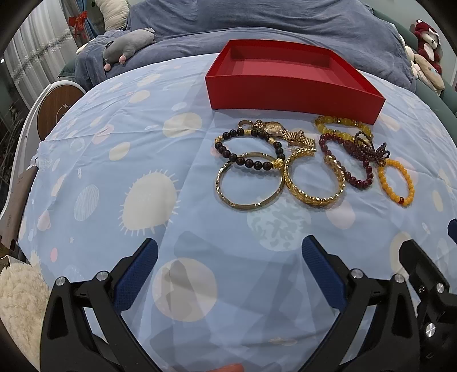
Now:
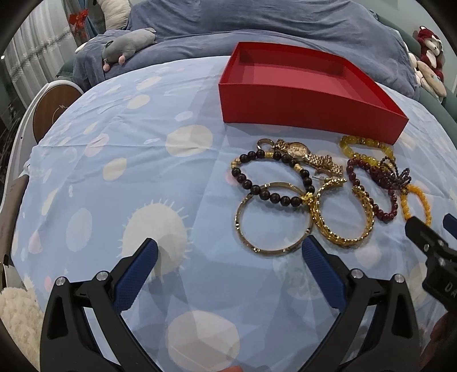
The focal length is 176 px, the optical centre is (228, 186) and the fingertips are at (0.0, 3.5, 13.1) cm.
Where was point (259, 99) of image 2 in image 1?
[240, 88]
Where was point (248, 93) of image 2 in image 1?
[233, 83]
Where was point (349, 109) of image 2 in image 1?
[326, 92]
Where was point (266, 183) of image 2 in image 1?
[243, 153]
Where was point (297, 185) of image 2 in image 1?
[270, 154]
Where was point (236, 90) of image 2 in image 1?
[222, 81]
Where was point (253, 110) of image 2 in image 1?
[236, 97]
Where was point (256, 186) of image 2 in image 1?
[233, 154]
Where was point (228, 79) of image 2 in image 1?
[217, 72]
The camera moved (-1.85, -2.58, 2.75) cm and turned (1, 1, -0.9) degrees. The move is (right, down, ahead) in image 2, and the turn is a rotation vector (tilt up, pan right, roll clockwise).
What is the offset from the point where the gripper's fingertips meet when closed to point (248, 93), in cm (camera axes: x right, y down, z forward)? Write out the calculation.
Same point in image 1: (233, 83)
Lens distortion: too large to triangulate
Depth ≈ 15.4 cm
Right of the camera ≈ 2.0 cm
Down from the camera ≈ -9.0 cm
From the fingertips = (right, down, depth) − fingertips = (2.0, -9.0, 15.4) − (0.0, 3.5, 13.1) = (2.0, -12.5, 2.3) cm
If I closed now, would that point be between the fingertips? no
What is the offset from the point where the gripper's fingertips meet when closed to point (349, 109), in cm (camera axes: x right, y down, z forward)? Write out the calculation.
Same point in image 1: (326, 92)
Lens distortion: too large to triangulate
Depth ≈ 14.2 cm
Right of the camera ≈ 13.0 cm
Down from the camera ≈ -8.2 cm
From the fingertips = (right, down, depth) − fingertips = (13.0, -8.2, 14.2) − (0.0, 3.5, 13.1) = (13.0, -11.7, 1.1) cm
If I closed now, would that point be between the fingertips? no
